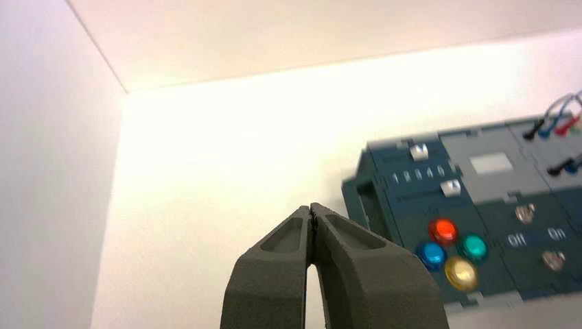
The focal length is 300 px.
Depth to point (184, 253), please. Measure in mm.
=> 436 mm
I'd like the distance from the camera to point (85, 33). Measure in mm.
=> 486 mm
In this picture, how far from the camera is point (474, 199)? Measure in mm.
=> 362 mm
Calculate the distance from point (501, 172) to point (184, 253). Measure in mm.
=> 447 mm
